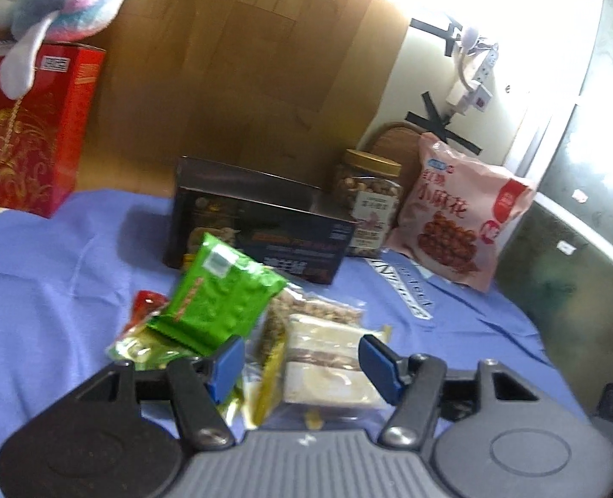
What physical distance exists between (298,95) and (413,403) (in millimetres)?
447

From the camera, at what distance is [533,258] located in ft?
1.909

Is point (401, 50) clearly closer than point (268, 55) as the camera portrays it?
No

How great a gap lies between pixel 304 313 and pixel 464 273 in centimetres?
41.0

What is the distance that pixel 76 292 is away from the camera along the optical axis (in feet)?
0.683

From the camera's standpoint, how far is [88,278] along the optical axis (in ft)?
0.740

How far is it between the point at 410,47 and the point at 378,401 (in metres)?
0.527

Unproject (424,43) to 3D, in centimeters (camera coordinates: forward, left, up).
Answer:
(44.4, -20.5, 36.3)

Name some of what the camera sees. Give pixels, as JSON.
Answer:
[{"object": "clear wafer packet", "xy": [324, 367]}]

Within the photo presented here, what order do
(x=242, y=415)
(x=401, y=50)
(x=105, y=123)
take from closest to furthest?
(x=242, y=415), (x=105, y=123), (x=401, y=50)

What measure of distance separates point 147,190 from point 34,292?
0.275 meters

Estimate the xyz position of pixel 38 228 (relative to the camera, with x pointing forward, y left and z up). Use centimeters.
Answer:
(24.3, 28.0, 2.7)

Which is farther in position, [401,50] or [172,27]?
[401,50]

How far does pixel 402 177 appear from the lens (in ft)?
1.813

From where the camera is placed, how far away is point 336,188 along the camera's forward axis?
48.1 cm

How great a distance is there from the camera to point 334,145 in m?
0.495

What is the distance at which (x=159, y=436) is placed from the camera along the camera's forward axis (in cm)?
5.3

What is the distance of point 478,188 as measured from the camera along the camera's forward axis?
1.606 ft
